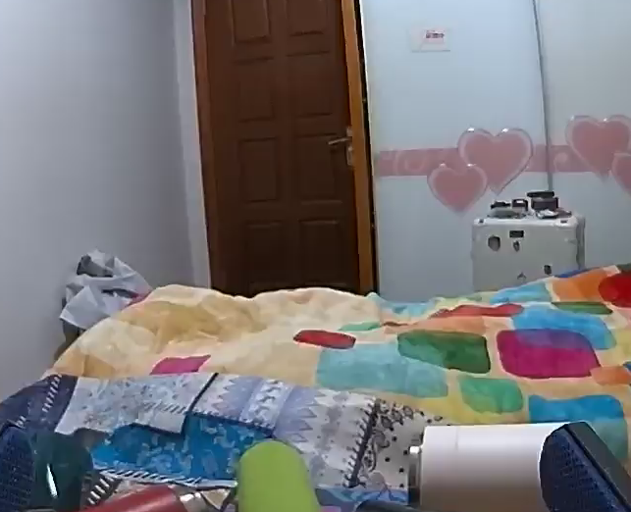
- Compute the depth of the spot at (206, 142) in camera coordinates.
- about 3.10 meters
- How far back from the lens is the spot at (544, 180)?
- about 2.20 meters
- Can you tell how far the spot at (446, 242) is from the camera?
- about 2.33 meters
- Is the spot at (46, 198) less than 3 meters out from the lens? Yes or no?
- yes
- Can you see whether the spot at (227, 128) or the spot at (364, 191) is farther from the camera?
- the spot at (227, 128)
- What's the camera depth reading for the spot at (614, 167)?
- about 2.11 meters
